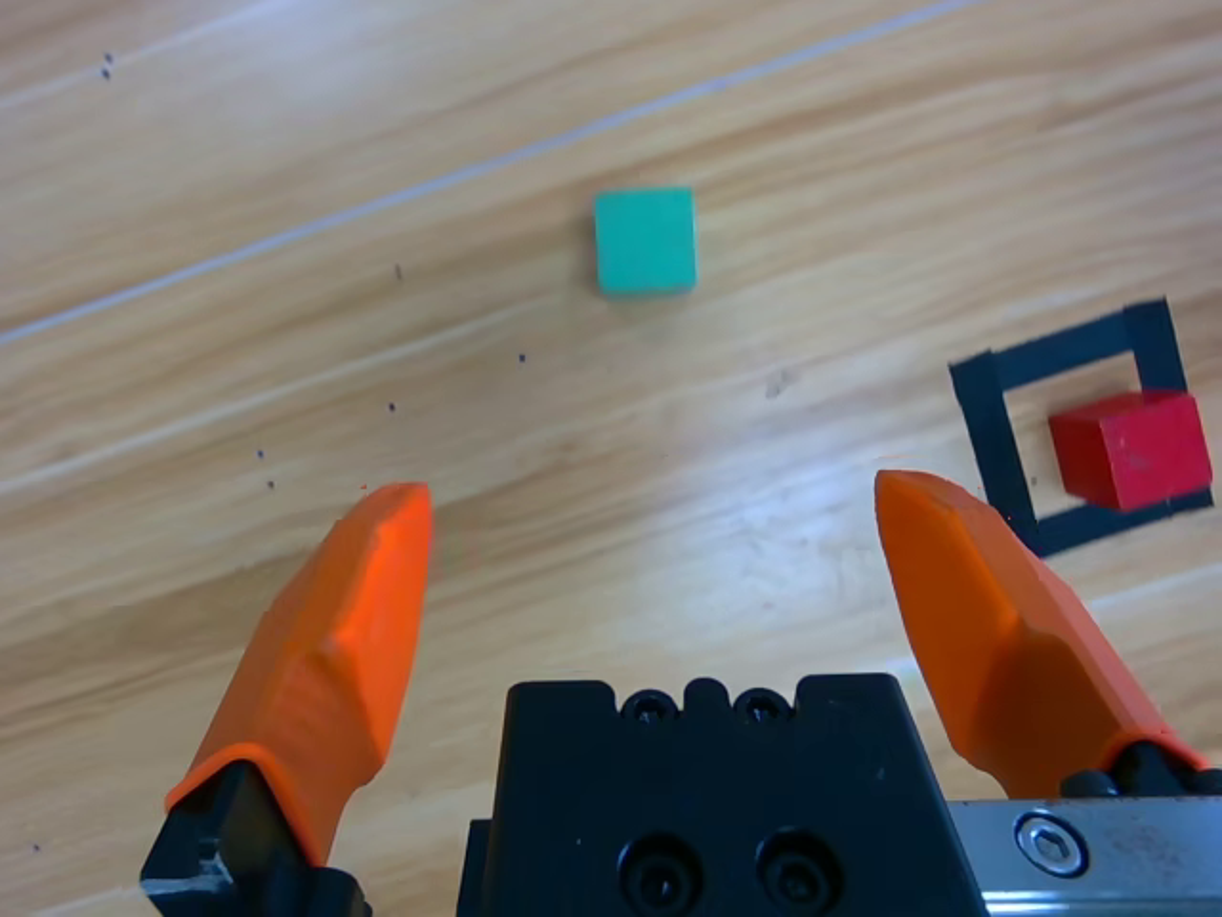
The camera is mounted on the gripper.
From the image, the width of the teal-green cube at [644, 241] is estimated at 41 millimetres.
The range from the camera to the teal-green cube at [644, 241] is 307 millimetres.
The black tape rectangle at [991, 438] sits 351 millimetres from the camera.
